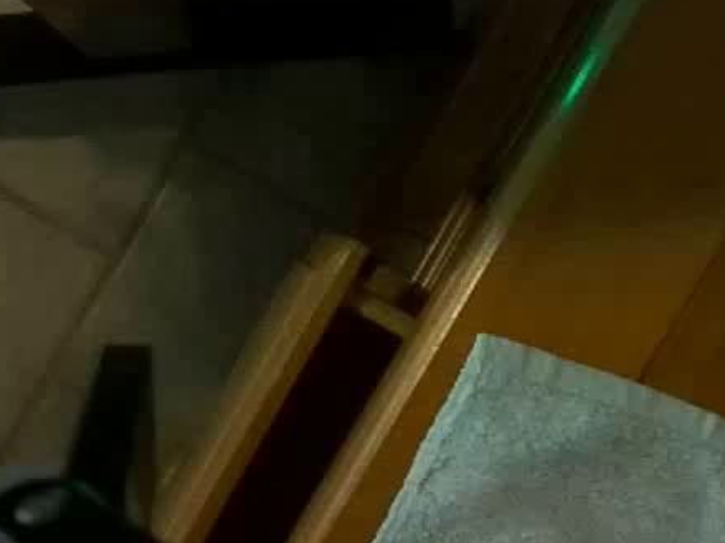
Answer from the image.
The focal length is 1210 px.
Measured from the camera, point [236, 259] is 127 cm away.
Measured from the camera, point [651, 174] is 53 cm away.
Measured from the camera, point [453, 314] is 53 cm away.
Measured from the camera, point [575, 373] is 53 cm away.
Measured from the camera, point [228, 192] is 126 cm away.
